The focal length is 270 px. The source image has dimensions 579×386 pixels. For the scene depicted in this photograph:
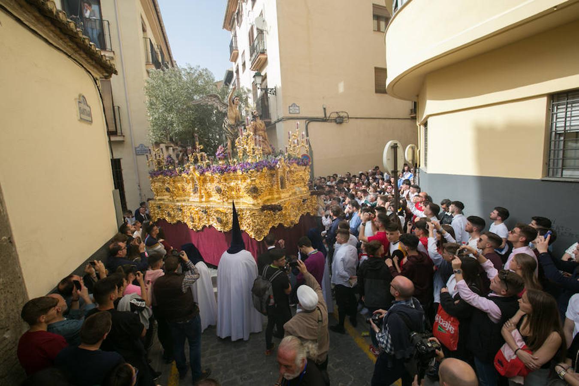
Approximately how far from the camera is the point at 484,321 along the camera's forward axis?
2.62 m

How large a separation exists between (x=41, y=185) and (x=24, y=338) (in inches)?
78.6

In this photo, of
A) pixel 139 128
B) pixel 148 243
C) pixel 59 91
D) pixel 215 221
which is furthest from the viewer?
pixel 139 128

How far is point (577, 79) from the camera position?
14.1ft

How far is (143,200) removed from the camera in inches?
504

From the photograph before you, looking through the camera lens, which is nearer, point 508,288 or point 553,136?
point 508,288

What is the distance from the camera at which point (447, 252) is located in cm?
337

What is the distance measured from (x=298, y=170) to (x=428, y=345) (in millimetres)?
6652

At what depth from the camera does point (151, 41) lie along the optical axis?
15383mm

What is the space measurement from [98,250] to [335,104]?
12979 mm

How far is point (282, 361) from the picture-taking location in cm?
205

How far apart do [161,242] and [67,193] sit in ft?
6.70

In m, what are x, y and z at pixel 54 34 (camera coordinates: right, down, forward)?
(-3.63, -2.44, 4.20)

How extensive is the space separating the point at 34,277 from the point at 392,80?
27.3 feet

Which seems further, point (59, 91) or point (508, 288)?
point (59, 91)

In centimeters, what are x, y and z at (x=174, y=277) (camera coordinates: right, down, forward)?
(-145, 107, 345)

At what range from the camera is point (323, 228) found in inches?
316

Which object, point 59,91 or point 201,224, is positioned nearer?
point 59,91

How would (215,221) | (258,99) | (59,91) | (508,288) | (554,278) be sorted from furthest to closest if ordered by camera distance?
(258,99)
(215,221)
(59,91)
(554,278)
(508,288)

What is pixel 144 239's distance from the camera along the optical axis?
6.46 m

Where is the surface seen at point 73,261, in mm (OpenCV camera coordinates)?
(-3236, 1034, 4090)

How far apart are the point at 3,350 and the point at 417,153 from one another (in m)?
12.4

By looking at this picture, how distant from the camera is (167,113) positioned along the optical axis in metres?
12.5
